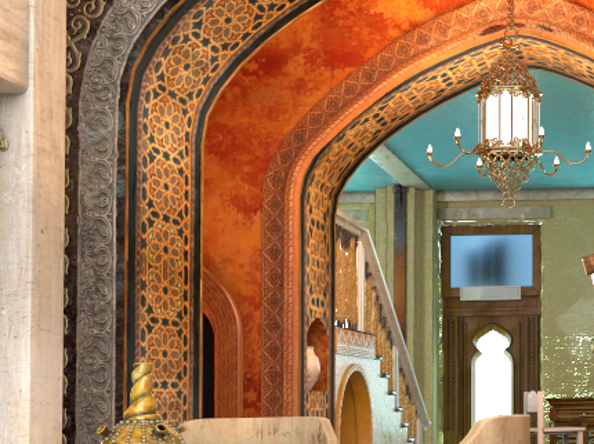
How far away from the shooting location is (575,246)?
689 inches

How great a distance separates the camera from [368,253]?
42.9 feet

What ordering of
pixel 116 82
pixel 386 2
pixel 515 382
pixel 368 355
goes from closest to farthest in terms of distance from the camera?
pixel 116 82
pixel 386 2
pixel 368 355
pixel 515 382

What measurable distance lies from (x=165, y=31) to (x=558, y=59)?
427cm

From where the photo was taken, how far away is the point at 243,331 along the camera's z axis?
10544mm

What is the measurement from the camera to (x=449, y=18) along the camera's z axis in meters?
10.3

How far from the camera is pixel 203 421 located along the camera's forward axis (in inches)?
185

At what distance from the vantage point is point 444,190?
1812 centimetres

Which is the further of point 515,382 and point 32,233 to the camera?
point 515,382

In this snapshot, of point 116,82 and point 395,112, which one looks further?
point 395,112

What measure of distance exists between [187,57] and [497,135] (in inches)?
92.0

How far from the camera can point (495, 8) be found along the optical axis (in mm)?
10159

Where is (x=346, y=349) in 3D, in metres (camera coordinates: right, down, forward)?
(0.45, 1.22, 11.78)

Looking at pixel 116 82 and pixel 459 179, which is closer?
pixel 116 82

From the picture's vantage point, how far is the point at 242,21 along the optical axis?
8186 millimetres

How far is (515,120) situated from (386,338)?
5.63 metres

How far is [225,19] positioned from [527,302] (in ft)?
35.2

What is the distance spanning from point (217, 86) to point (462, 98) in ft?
15.6

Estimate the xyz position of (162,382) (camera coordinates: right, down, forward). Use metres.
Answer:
(-0.79, 1.00, 7.81)

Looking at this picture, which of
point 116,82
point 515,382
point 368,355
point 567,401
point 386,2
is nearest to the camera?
point 116,82

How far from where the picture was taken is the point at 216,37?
8.13 m

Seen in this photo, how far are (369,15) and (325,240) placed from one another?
2070 mm

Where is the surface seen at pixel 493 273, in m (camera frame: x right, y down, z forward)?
(2.84, 0.73, 17.96)
